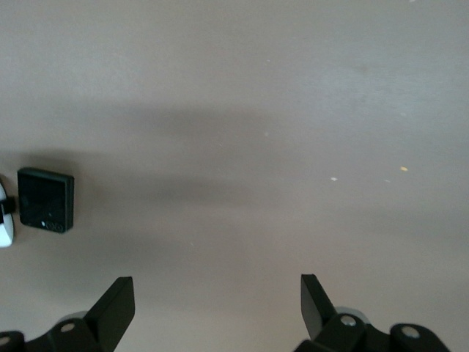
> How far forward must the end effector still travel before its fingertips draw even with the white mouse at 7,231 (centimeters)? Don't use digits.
Twenty-five centimetres.
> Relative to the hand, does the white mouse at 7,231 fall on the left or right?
Left.
